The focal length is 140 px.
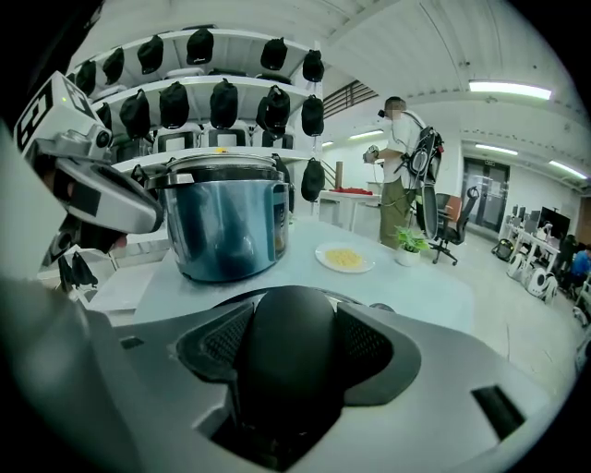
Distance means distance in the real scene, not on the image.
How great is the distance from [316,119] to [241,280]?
904 mm

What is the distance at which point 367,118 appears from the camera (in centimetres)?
296.7

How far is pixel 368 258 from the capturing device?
0.334m

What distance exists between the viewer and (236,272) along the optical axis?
0.214 metres

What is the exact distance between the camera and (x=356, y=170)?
13.184 ft

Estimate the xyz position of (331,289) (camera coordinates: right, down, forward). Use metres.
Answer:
(0.067, 0.097, 0.234)

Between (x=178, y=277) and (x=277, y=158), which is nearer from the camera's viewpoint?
(x=178, y=277)

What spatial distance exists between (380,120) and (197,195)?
4786 mm

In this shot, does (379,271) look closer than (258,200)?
No

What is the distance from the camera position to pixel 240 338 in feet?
0.287

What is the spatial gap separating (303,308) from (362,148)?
201.15 inches

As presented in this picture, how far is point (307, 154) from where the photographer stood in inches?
31.11

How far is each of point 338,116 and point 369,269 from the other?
202.38 inches

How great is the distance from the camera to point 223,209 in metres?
0.173

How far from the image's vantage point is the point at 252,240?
21.0cm

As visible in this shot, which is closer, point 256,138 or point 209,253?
point 209,253

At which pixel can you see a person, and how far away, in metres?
[401, 169], 0.868 metres

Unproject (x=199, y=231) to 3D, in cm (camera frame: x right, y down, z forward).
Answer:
(-13.2, -0.5, 17.3)
